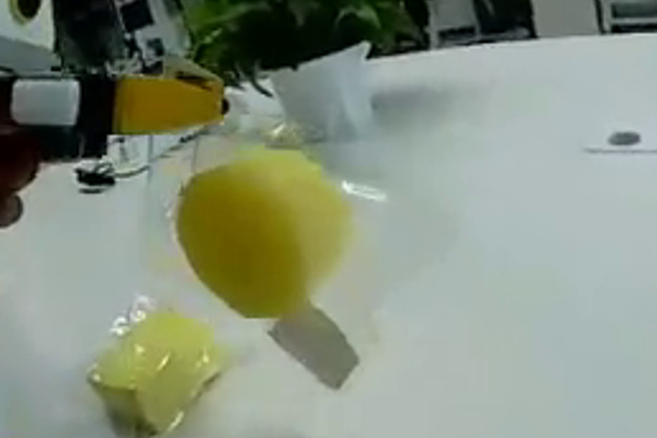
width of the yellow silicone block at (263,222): 7.3cm.
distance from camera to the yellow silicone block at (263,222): 21.7cm.
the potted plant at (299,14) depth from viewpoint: 68.0cm.
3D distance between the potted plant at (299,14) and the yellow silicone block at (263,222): 54.5cm.
